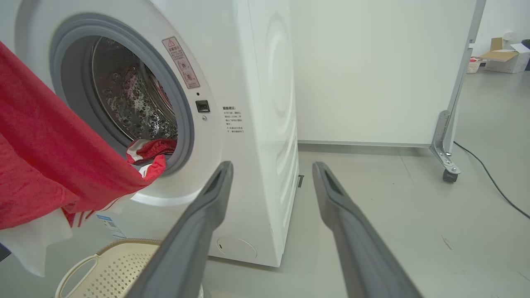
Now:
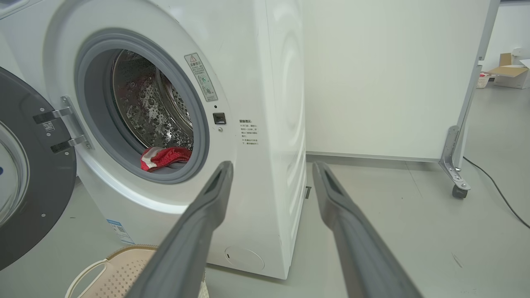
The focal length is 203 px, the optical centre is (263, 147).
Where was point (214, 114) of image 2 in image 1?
[197, 102]
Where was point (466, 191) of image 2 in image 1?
[456, 175]
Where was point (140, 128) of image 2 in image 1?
[125, 121]
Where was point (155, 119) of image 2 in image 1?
[141, 111]
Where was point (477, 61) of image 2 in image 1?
[467, 44]
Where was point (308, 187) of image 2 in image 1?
[300, 175]
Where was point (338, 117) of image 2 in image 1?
[329, 105]
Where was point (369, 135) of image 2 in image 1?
[361, 122]
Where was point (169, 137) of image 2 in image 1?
[157, 129]
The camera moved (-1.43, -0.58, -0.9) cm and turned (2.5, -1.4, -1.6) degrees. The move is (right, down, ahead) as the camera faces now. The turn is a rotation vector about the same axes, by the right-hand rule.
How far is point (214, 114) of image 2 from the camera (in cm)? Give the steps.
In image 1: (197, 102)
Lens distortion: small
With the camera's turn undone = (197, 102) rotated by (-2.5, 1.4, 1.6) degrees = (204, 110)
Shift in x = 204 - 214 = -10 px
Pixels from centre = 204 - 263 = -59 px
Depth = (focal length * move right - pixels from centre * move ahead) / shift = (203 * (-1.43) - (-59) * (-0.9)) / (-10) = (-290.29 - 53.1) / (-10) = -343.39 / (-10) = 34.3 cm
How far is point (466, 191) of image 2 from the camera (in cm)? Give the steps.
In image 1: (456, 175)
Lens distortion: too large to triangulate
Depth by eye: about 68.5 cm
